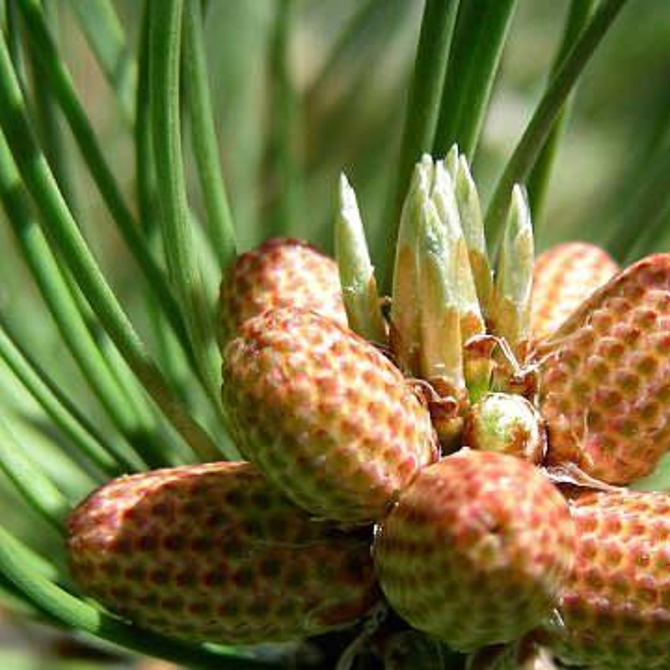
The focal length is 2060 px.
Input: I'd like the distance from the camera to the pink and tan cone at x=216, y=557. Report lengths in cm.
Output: It's about 11.2 centimeters away.
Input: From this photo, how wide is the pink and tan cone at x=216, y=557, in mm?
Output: About 10 millimeters.
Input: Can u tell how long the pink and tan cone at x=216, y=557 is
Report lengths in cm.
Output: Roughly 1.7 centimeters at its longest.
